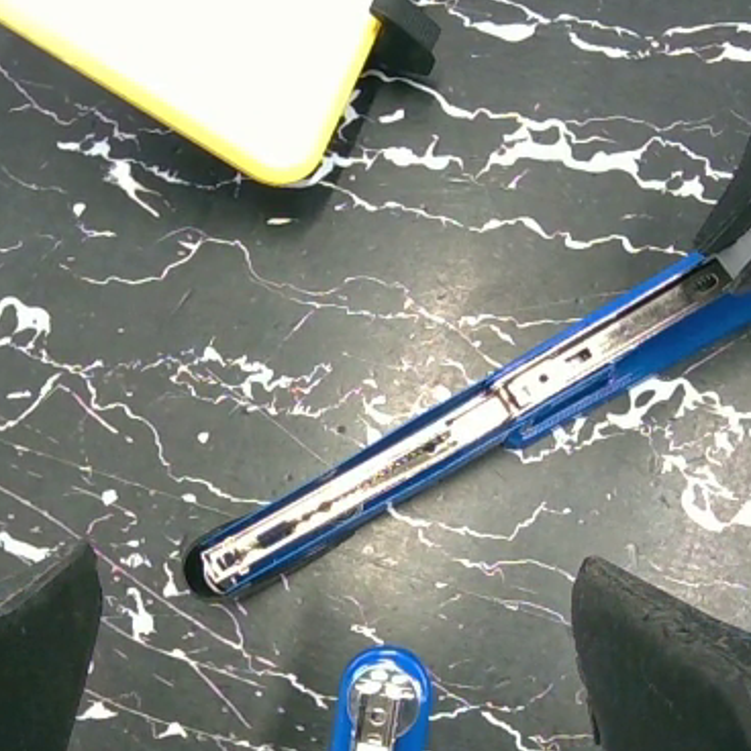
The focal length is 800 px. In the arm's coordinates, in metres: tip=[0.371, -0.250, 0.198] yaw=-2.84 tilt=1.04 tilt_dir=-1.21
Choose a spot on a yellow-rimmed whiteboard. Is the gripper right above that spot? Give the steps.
Yellow-rimmed whiteboard: at (247, 66)
Where the gripper would land: (381, 595)
Offset right in the picture ~ -0.049 m
Offset up in the picture ~ 0.205 m
Picture right, in the arm's axes = (cos(yaw), sin(yaw)) = (cos(-2.84), sin(-2.84)) = (-0.955, -0.297)
Picture up, in the arm's axes = (-sin(yaw), cos(yaw)) = (0.297, -0.955)
Move = offset right * picture right + offset up * picture up = -0.049 * (-0.955, -0.297) + 0.205 * (0.297, -0.955) = (0.108, -0.181) m
New position = tip + move = (0.371, -0.250) + (0.108, -0.181) = (0.479, -0.431) m
Distance to move = sqrt(0.108**2 + (-0.181)**2) = 0.211 m
Lined up (within 0.02 m)? 0.211 >= 0.02, so no
